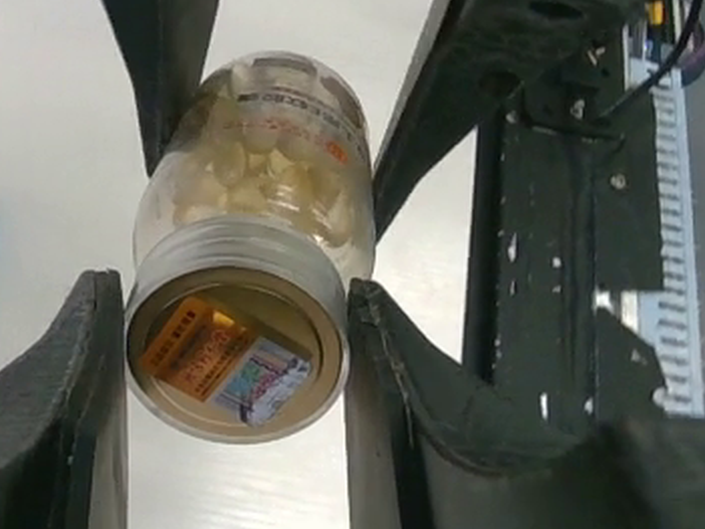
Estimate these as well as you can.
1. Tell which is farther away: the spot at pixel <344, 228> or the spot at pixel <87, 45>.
the spot at pixel <87, 45>
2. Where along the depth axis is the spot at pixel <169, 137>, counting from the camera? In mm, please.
roughly 194 mm
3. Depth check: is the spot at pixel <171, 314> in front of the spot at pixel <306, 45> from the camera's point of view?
yes
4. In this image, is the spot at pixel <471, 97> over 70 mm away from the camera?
yes
